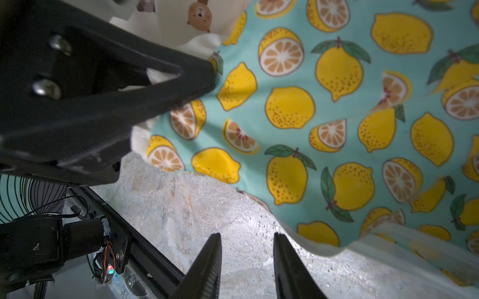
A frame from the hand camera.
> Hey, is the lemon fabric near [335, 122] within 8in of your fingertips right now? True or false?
true
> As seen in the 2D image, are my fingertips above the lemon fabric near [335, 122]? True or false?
false
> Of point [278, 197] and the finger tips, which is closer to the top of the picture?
point [278, 197]
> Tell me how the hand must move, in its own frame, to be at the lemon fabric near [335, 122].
1.9in right; 2.4in up; 0.9in forward
